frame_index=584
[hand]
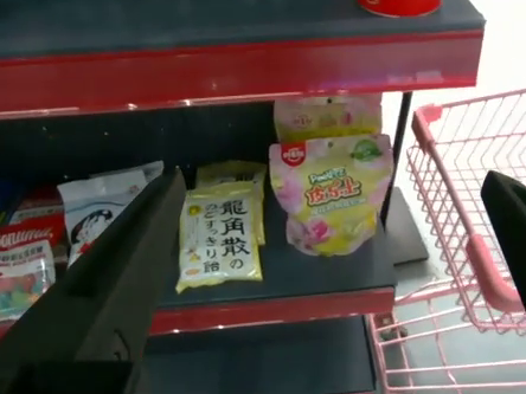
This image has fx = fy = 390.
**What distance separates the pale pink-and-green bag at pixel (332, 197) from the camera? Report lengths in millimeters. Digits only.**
570

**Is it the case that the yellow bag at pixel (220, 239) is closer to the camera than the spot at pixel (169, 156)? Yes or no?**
Yes

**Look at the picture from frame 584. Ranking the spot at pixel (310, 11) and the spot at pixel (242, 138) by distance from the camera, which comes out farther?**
spot at pixel (242, 138)

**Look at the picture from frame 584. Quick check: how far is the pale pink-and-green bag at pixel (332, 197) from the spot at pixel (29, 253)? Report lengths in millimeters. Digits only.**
483

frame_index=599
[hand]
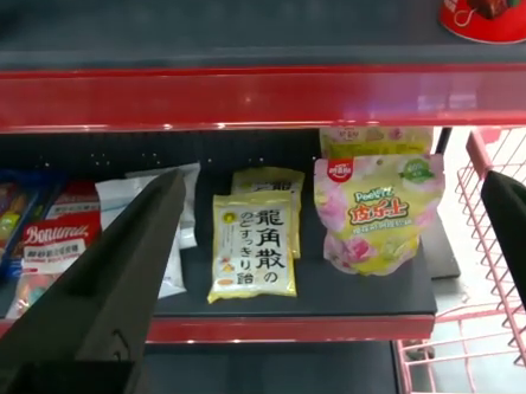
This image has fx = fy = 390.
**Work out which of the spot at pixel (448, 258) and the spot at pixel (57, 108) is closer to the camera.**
spot at pixel (57, 108)

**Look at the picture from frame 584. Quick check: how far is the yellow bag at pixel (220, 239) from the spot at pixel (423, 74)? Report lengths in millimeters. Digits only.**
457

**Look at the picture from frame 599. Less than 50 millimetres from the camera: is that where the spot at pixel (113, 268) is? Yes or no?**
No

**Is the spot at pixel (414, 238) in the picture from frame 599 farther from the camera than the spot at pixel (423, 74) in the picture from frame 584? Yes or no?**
Yes

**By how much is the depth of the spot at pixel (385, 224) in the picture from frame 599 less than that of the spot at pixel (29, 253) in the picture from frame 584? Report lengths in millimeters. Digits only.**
100

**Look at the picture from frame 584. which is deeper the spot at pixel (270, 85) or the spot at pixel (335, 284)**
spot at pixel (335, 284)

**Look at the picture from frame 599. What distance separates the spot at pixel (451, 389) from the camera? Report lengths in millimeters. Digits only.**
922

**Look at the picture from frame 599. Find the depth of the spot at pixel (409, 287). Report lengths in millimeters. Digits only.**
621

